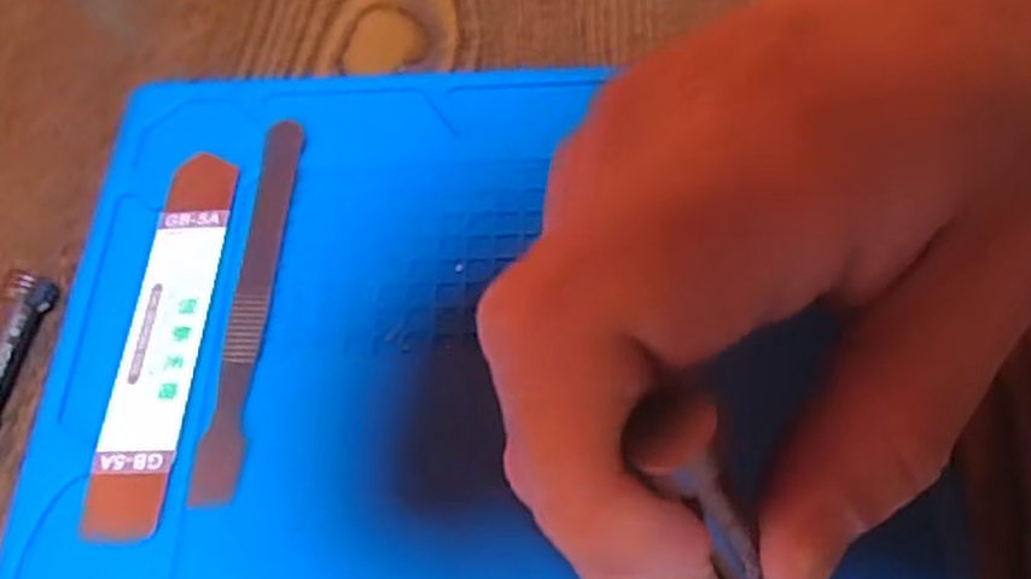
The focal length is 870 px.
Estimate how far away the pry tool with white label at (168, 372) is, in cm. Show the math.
Edge pixels: (209, 154), (114, 541)
Physical size ≈ 10.7 cm
Size in pixels = √((209 − 114)² + (541 − 154)²) = 398 px
Distance = focal length × physical size / size in pixels = 870 × 10.7 / 398 = 23.4 cm
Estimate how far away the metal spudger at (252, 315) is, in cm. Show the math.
Edge pixels: (287, 121), (210, 507)
Physical size ≈ 10.7 cm
Size in pixels = √((287 − 210)² + (507 − 121)²) = 394 px
Distance = focal length × physical size / size in pixels = 870 × 10.7 / 394 = 23.6 cm
